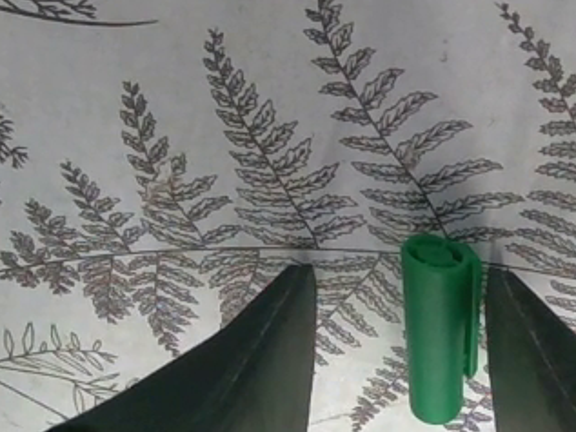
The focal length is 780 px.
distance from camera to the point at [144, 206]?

14.8 centimeters.

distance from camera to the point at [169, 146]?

14.0 centimeters.

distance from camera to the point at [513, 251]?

14.1 centimeters.

